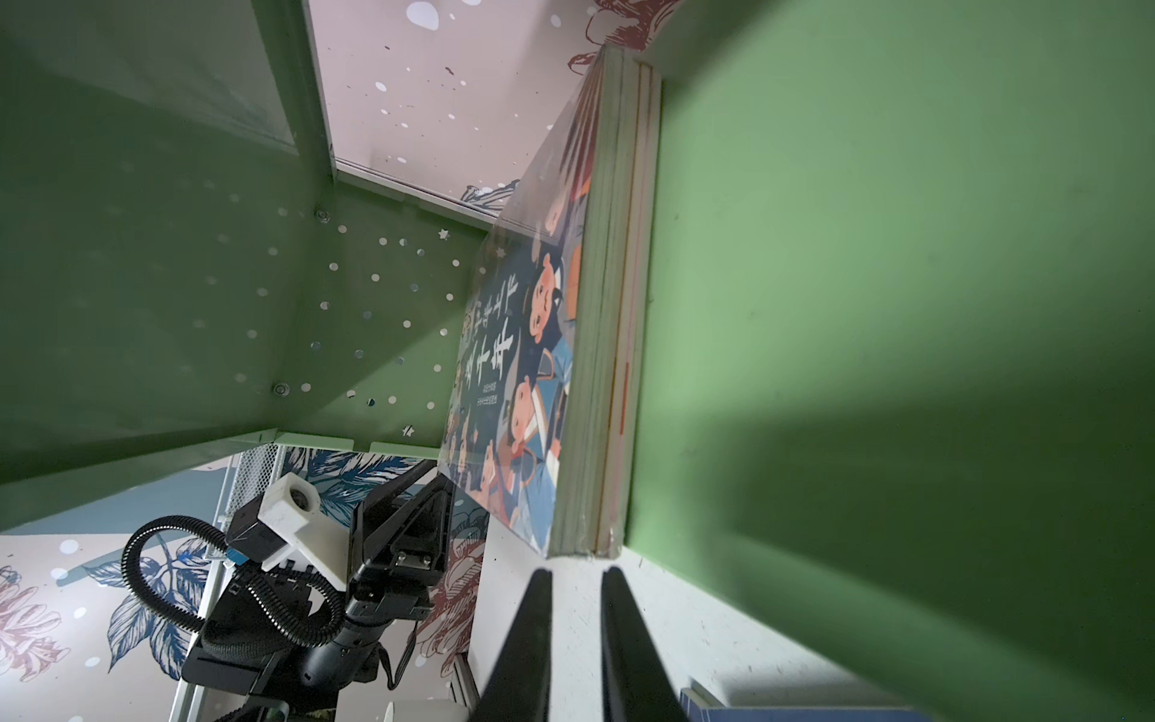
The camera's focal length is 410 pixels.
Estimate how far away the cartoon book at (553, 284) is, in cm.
14.7
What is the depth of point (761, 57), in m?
0.11
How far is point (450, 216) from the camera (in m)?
0.35
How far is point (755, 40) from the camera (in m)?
0.11
